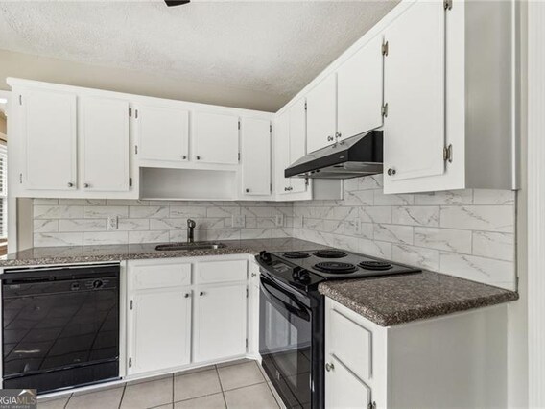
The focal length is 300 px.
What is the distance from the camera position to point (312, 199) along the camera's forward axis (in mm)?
2317

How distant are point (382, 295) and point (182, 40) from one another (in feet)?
7.23

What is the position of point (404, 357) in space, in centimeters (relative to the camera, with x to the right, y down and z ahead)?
(47, 55, 104)

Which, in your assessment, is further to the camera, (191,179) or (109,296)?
(191,179)

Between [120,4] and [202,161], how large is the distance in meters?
1.21

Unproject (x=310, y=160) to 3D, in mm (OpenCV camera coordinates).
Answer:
(242, -276, 1860)

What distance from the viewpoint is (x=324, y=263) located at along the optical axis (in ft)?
5.80

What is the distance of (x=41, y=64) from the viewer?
2.55 m

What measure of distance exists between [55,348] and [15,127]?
1.58 metres

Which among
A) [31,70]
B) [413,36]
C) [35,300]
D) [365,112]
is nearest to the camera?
[413,36]

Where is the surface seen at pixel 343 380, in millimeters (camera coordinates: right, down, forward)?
(300, 746, 1241)

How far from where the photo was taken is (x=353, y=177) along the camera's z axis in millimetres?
2219

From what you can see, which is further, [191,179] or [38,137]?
[191,179]

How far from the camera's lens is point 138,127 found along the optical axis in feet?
8.08

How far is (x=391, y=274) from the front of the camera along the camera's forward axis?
1.53 m

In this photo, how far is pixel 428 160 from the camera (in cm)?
122

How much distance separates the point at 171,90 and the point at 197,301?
1.97 m

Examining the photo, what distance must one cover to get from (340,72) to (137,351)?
2.37 meters

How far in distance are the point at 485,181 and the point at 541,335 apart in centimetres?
64

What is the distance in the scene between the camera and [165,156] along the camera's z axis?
99.9 inches

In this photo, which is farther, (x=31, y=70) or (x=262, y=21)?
(x=31, y=70)

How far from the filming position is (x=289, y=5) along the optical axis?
70.8 inches

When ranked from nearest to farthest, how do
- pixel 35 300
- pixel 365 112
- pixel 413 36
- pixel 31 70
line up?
pixel 413 36, pixel 365 112, pixel 35 300, pixel 31 70
